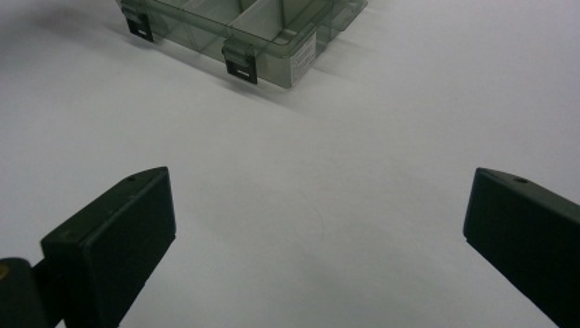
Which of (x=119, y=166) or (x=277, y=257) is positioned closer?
(x=277, y=257)

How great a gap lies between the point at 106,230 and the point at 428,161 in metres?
0.184

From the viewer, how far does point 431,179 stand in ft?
0.609

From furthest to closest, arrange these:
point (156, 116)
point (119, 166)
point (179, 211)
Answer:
point (156, 116), point (119, 166), point (179, 211)

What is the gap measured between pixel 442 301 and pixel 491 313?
0.91 inches

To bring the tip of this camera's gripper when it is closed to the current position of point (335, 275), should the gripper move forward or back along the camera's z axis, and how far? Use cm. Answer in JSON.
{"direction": "forward", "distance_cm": 4.9}

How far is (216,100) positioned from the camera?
0.763ft

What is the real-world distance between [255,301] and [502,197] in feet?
0.413

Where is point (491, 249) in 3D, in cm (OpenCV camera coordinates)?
(5.8, 2.5, 8.5)

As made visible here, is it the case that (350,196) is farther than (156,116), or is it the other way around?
(156,116)

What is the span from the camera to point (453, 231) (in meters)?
0.168

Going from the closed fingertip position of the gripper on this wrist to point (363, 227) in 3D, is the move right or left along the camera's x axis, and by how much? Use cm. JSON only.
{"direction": "right", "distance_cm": 3.4}

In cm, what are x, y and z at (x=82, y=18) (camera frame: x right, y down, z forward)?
(-21.3, -15.0, 30.5)

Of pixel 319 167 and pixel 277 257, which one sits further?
pixel 319 167

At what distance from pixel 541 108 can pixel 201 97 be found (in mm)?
248

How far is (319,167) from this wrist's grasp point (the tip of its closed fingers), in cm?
8.4

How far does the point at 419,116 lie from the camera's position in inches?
8.31

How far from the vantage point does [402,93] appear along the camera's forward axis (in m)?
0.223

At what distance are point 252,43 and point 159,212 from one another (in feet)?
0.506

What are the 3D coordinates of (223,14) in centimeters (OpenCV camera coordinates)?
(-5.8, -13.2, 26.1)

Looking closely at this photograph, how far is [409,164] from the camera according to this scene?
19.2 cm

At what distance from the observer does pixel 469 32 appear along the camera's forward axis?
9.94 inches

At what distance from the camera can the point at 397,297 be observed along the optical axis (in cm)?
15.3

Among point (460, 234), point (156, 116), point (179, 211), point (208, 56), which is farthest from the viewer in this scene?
point (208, 56)

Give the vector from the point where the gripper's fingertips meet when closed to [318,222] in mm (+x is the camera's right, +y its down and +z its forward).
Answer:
(8, 28, 64)

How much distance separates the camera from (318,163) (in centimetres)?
19.8

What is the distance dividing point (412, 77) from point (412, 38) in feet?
0.152
